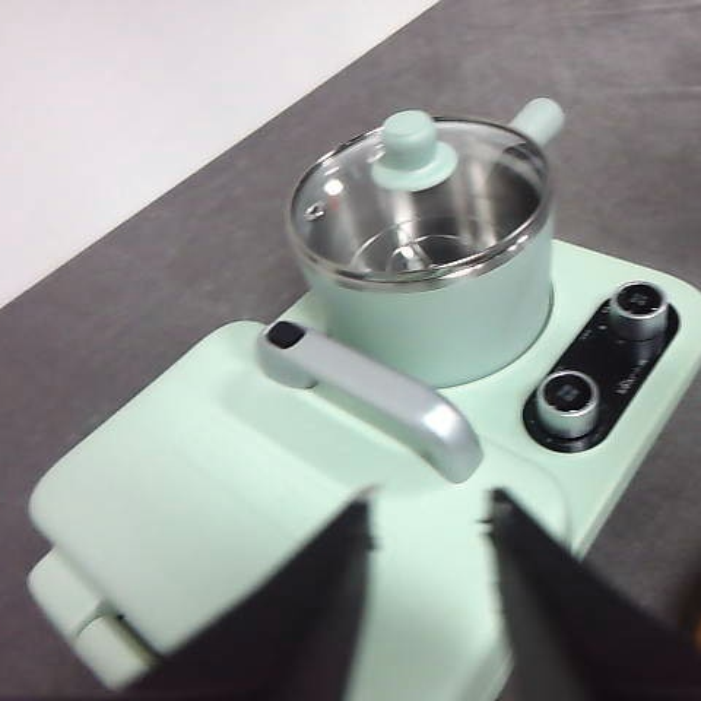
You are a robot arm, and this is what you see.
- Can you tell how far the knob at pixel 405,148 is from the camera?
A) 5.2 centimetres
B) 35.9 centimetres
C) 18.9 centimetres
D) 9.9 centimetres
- B
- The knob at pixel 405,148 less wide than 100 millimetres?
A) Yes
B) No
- A
